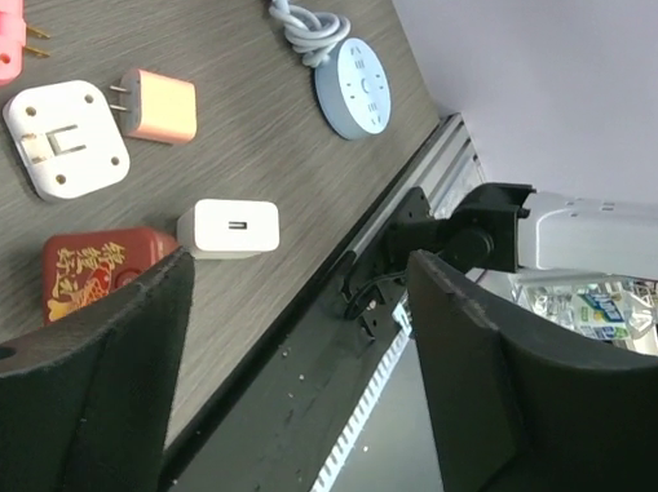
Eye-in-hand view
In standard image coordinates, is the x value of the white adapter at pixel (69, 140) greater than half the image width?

no

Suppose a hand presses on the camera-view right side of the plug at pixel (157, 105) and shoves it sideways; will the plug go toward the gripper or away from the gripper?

away from the gripper

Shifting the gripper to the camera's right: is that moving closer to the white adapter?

no

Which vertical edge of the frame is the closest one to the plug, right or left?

left

